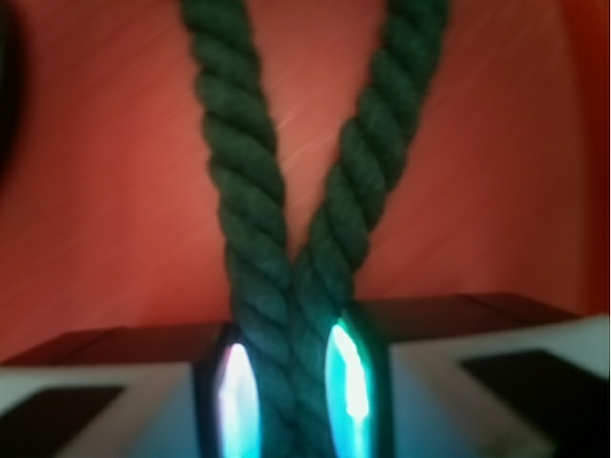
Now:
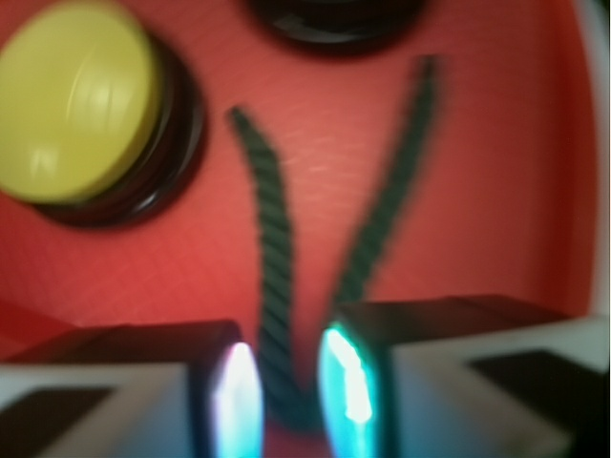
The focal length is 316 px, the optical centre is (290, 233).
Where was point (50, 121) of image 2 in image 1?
out of view
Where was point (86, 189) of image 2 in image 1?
out of view
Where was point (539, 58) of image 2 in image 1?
out of view
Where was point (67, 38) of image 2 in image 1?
out of view
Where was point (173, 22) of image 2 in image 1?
out of view
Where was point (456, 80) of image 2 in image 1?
out of view
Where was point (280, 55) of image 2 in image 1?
out of view
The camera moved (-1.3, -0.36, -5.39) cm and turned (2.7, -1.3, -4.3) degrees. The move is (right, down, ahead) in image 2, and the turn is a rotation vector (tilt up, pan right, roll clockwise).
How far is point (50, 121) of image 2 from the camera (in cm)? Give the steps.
Same point in image 1: out of view, so can't triangulate
Depth by eye ≈ 10.0 cm
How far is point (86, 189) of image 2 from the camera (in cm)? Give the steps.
Same point in image 1: out of view, so can't triangulate
Depth by eye ≈ 10.2 cm
